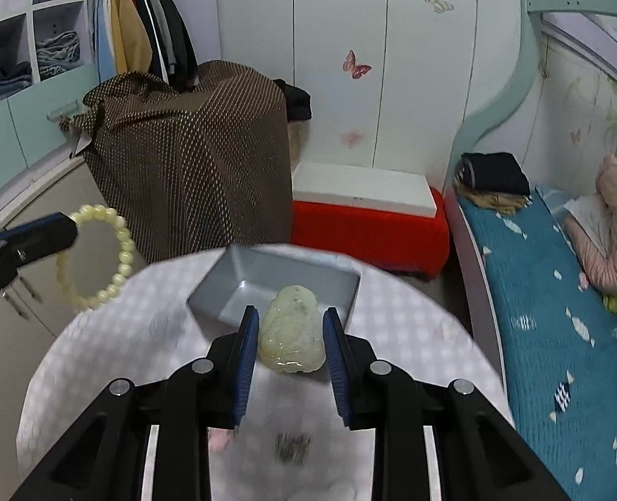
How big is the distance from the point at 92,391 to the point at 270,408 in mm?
204

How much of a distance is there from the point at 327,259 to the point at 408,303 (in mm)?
123

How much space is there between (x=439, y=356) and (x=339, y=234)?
35.95 inches

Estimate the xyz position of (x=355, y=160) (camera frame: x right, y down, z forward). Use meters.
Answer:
(0.233, -0.432, 1.294)

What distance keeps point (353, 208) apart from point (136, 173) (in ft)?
2.611

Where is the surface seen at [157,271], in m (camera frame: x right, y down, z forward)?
(-0.212, 0.030, 0.353)

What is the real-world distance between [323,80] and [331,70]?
0.198ft

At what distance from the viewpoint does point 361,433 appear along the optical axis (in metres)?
0.208

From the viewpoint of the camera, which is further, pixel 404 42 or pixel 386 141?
pixel 386 141

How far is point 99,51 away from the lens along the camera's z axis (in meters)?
0.547

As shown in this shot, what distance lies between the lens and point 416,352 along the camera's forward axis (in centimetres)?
26.8

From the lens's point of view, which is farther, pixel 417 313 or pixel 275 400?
pixel 417 313

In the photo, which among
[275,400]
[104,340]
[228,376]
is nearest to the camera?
[228,376]

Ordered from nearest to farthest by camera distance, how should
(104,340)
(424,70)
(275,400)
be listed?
(275,400)
(104,340)
(424,70)

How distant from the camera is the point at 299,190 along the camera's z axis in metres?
1.119

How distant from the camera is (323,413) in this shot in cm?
22.4

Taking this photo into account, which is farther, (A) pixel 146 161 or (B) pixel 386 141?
(B) pixel 386 141

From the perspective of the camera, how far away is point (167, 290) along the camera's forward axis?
33.0cm

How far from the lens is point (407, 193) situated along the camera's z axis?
3.663 ft

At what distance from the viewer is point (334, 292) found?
288 millimetres

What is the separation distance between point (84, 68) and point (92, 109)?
8.14 inches

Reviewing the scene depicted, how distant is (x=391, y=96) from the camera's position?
3.450 ft

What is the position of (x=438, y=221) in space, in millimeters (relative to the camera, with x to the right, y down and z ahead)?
(532, -116, 1047)
